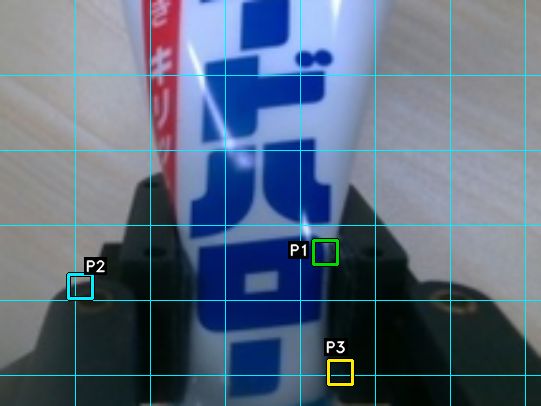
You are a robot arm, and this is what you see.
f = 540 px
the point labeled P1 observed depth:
84 mm
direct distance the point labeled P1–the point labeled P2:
37 mm
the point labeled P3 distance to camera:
85 mm
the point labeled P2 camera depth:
70 mm
